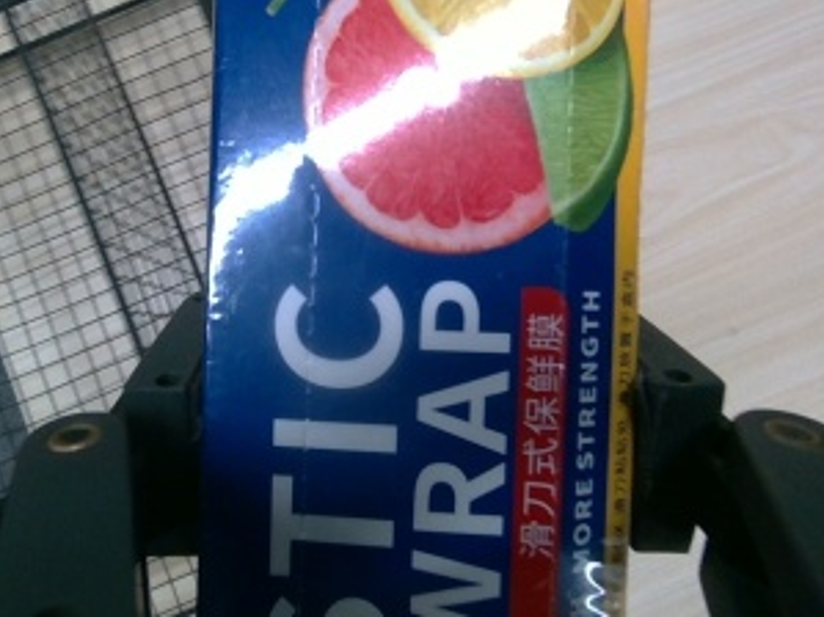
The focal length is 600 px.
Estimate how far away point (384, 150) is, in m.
0.070
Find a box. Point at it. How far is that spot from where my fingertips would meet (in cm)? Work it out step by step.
Where the fingertips would meet: at (390, 326), depth: about 11.4 cm
Box: at (431, 86), depth: about 7.0 cm
Ahead = object depth - fingertip depth = 7.0 - 11.4 = -4.4 cm
Right of the fingertips: about 0.1 cm
Down from the fingertips: about -3.1 cm
Distance = sqrt(ahead^2 + right^2 + down^2) = sqrt((-4.4)^2 + 0.1^2 + (-3.1)^2) = 5.4 cm
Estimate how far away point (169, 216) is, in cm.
36.3
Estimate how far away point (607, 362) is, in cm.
6.9
